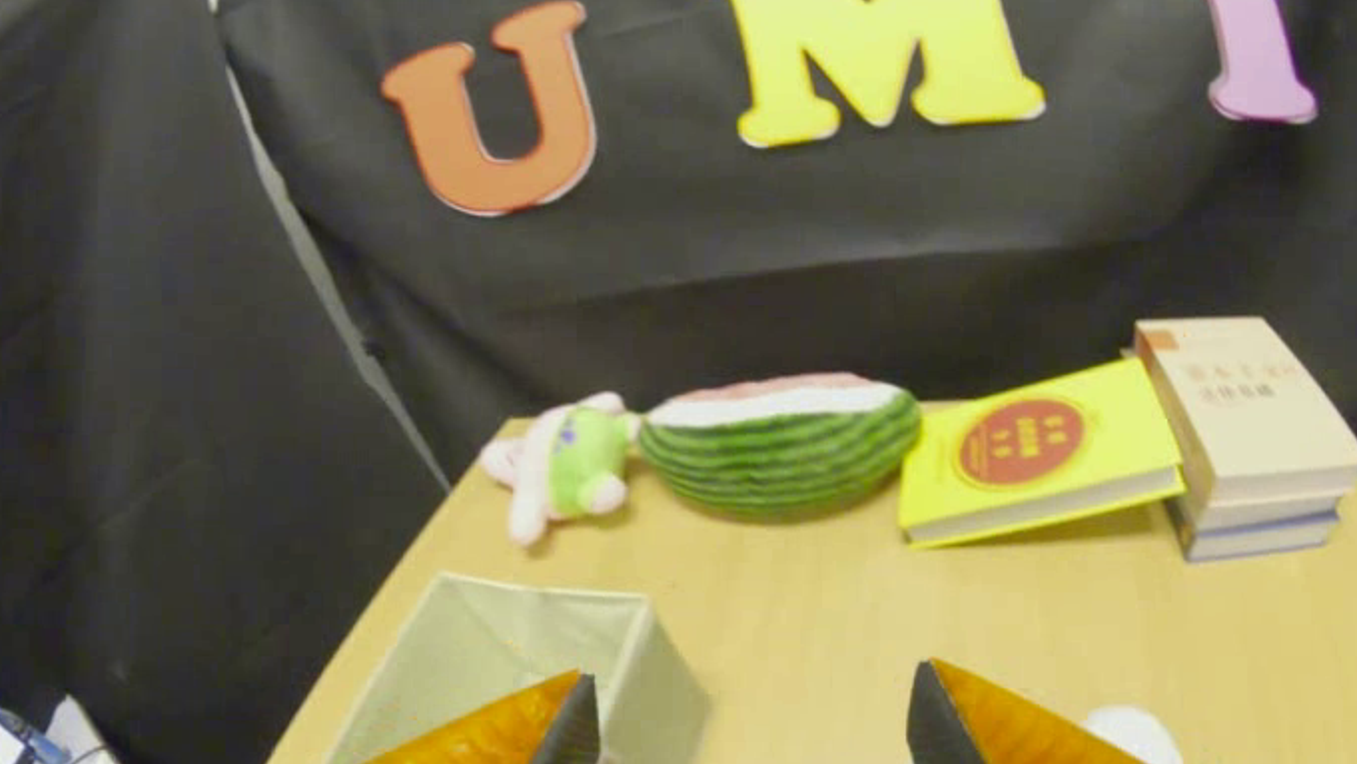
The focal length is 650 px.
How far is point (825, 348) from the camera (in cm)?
82.3
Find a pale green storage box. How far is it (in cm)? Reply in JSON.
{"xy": [491, 639], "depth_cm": 48.6}
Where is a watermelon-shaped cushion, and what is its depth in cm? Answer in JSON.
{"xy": [767, 449], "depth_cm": 60.3}
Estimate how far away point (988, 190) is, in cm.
65.8
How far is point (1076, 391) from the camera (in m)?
0.603
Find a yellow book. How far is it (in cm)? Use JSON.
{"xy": [1050, 453], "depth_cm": 55.5}
